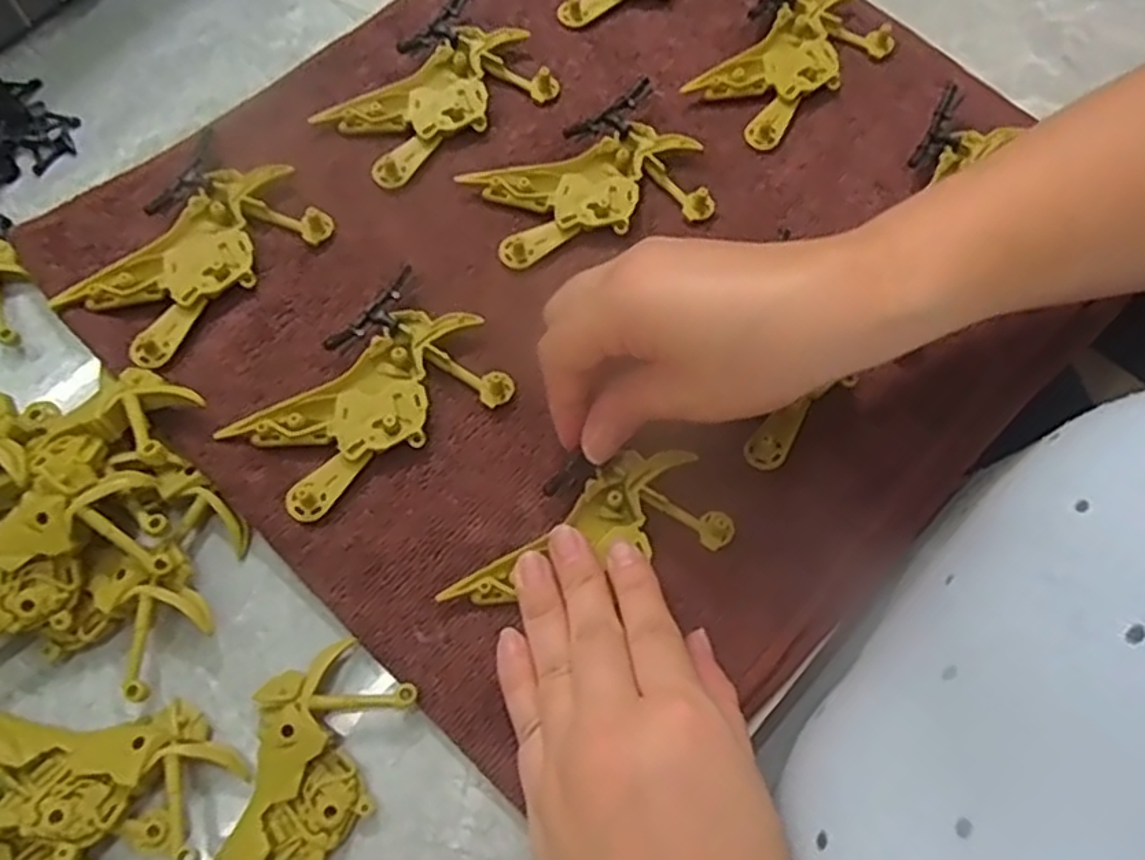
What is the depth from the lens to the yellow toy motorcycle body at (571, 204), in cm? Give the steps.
Edge pixels: (488, 200), (702, 143)
Physical size across the view ≈ 9.9 cm
Size in the image = sqrt((702 - 488)^2 + (200 - 143)^2) = 221 px
Focal length ≈ 840 px
Distance from the camera = focal length * physical size / size in the image = 840 * 9.9 / 221 = 37.6 cm
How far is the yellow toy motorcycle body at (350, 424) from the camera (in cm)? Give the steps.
Edge pixels: (259, 447), (474, 314)
Physical size across the view ≈ 10.0 cm
Size in the image = sqrt((474 - 259)^2 + (447 - 314)^2) = 253 px
Distance from the camera = focal length * physical size / size in the image = 840 * 10.0 / 253 = 33.2 cm
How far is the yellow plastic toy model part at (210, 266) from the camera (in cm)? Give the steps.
Edge pixels: (96, 310), (286, 164)
Physical size across the view ≈ 10.0 cm
Size in the image = sqrt((286 - 96)^2 + (310 - 164)^2) = 240 px
Distance from the camera = focal length * physical size / size in the image = 840 * 10.0 / 240 = 35.0 cm
